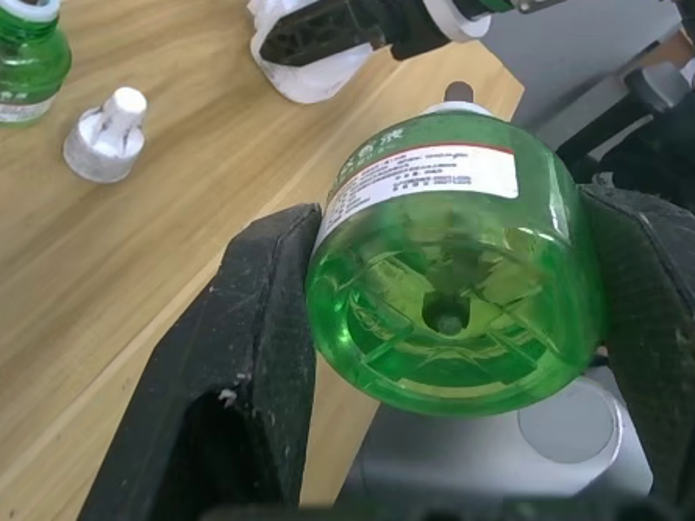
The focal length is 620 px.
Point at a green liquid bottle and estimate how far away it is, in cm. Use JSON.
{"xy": [450, 272], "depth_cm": 8.2}
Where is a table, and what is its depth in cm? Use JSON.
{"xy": [89, 256], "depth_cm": 24.2}
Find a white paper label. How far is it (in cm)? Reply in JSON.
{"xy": [427, 170], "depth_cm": 8.7}
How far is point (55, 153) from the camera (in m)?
0.255
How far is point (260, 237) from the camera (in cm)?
8.4
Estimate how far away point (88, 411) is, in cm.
21.5
